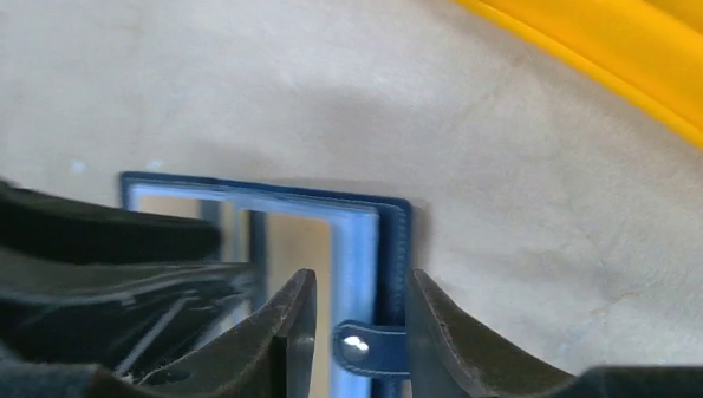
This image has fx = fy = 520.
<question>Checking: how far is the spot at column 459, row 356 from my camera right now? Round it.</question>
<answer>8cm.</answer>
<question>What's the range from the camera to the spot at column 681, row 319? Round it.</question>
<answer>17cm.</answer>
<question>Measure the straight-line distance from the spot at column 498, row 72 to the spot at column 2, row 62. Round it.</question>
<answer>27cm.</answer>
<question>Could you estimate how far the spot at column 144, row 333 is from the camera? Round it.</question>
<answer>18cm.</answer>
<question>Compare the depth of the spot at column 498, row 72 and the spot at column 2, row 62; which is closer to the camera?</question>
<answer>The spot at column 498, row 72.</answer>
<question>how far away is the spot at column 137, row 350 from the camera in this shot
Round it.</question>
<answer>18cm.</answer>
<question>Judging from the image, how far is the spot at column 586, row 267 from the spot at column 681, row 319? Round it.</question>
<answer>4cm.</answer>
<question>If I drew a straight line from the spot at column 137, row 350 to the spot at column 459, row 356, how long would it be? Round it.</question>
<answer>14cm.</answer>
